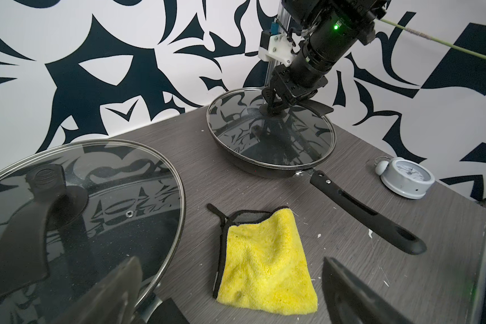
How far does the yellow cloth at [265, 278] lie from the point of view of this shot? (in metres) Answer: About 0.264 m
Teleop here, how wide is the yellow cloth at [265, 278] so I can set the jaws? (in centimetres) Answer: About 13.8 cm
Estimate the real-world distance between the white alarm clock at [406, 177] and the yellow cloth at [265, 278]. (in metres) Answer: About 0.394 m
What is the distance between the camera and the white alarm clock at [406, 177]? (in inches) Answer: About 16.4 in
